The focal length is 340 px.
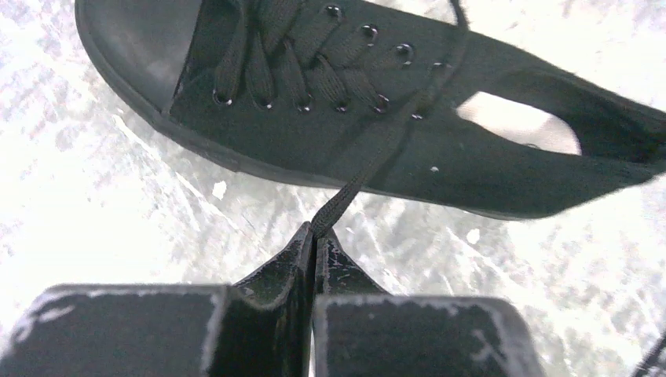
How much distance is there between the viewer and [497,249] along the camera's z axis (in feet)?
0.64

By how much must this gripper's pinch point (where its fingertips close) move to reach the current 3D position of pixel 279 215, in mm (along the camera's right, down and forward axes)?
(-21, -4, 30)

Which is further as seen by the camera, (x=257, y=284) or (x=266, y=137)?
(x=266, y=137)

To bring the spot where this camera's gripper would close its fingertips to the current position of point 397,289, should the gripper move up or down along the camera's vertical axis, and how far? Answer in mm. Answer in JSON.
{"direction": "down", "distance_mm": 37}

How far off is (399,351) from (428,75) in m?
0.18

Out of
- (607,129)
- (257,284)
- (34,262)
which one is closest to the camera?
(257,284)

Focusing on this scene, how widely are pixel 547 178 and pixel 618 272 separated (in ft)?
0.27

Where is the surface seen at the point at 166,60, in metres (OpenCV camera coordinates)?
(-0.079, -0.062, 0.161)

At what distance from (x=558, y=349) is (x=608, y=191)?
9.8 cm

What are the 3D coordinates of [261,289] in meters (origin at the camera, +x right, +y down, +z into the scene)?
(-0.016, 0.023, 0.079)

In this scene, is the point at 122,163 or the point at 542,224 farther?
the point at 542,224

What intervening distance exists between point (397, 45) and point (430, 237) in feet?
0.35

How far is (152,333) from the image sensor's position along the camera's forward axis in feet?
0.10

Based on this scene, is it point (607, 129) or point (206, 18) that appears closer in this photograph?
point (206, 18)

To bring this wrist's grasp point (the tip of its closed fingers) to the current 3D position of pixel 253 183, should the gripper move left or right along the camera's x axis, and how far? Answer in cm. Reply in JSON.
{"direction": "left", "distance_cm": 3.5}

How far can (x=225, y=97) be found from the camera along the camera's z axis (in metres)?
0.17

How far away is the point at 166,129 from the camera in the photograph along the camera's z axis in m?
0.16

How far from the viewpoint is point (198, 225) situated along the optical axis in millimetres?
174

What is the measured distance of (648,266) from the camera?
20.6cm

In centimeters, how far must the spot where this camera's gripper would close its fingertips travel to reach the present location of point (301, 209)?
3.3

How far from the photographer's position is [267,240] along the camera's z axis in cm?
17.8

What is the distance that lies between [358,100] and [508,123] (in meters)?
0.09

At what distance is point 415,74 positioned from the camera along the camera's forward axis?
18.1 cm

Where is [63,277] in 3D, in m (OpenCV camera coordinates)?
(-0.132, 0.043, 0.165)

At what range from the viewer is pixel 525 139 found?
196mm

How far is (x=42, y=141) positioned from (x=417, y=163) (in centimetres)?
18.9

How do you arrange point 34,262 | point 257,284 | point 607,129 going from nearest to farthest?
point 257,284
point 34,262
point 607,129
